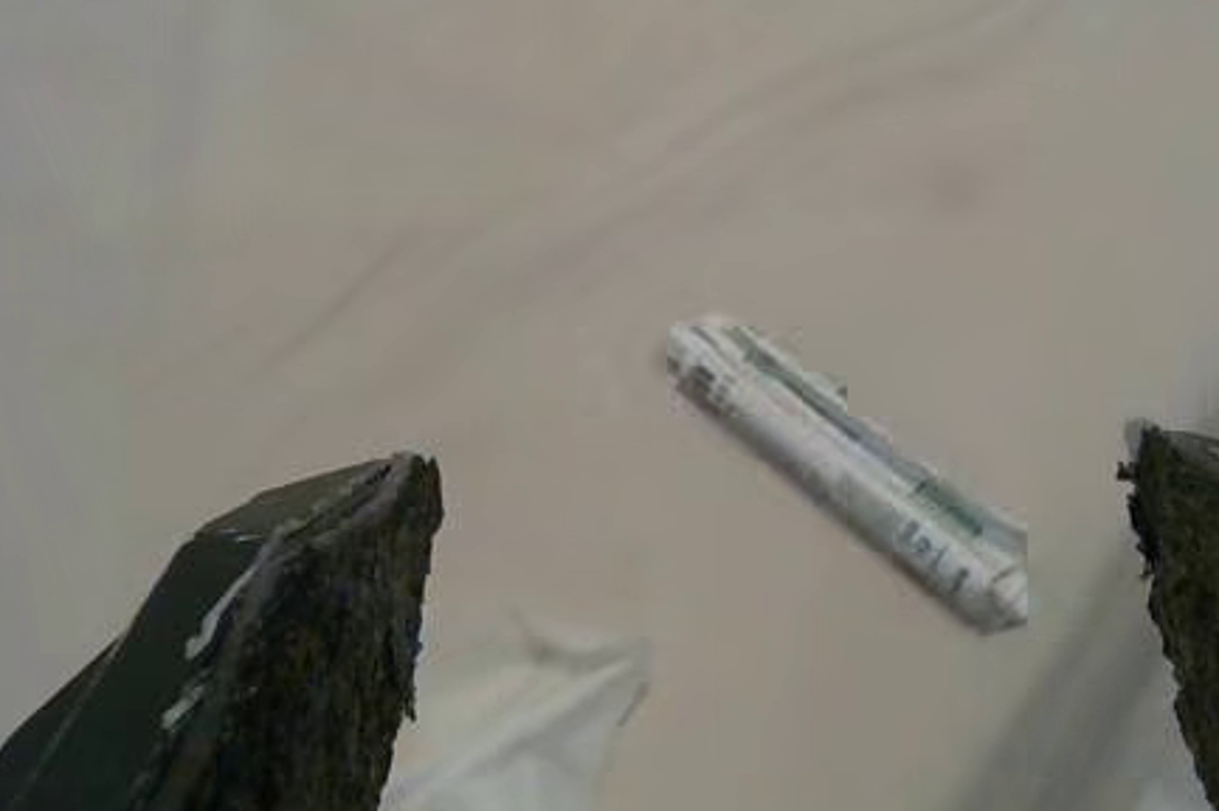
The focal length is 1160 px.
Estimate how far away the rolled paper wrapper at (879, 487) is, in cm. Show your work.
True size: about 15.4 cm
Edges: (670, 328), (1028, 601)
Size in the image = sqrt((1028 - 670)^2 + (601 - 328)^2) = 450 px
Depth = focal length * true size / size in the image = 1160 * 15.4 / 450 = 39.7 cm
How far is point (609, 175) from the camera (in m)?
0.475
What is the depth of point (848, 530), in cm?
37.3
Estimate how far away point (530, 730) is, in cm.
34.8
